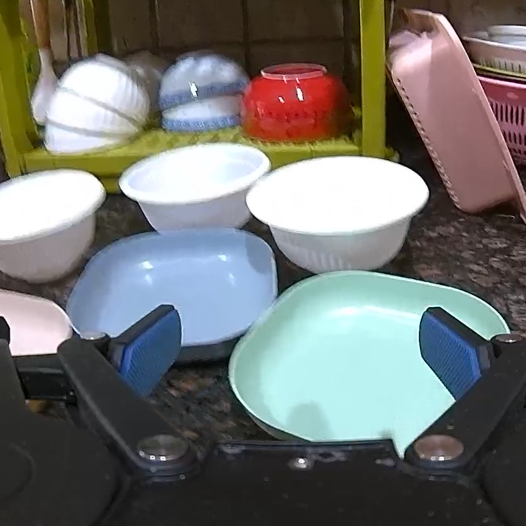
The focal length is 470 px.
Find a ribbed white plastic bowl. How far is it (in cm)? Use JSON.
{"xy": [332, 212], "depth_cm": 38.1}
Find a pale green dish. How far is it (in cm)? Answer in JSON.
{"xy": [332, 366], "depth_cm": 25.1}
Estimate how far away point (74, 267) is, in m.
0.36
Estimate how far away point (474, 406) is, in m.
0.06
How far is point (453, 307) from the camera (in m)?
0.27
